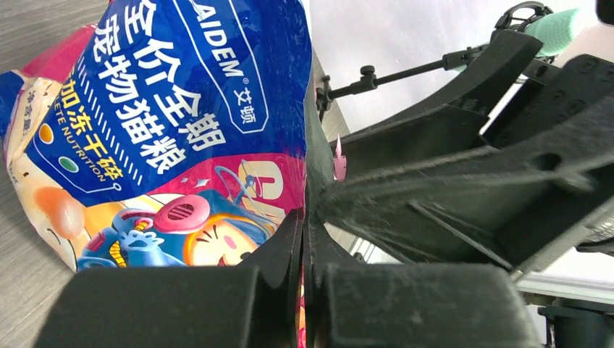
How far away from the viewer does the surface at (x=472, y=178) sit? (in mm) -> approx. 115 mm
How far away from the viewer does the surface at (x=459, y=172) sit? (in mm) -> approx. 118 mm
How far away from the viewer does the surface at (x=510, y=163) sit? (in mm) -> approx. 113 mm
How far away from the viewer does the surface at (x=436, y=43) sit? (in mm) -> approx. 564 mm
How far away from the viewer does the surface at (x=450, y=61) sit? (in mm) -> approx. 393 mm
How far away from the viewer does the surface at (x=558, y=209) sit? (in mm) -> approx. 118 mm
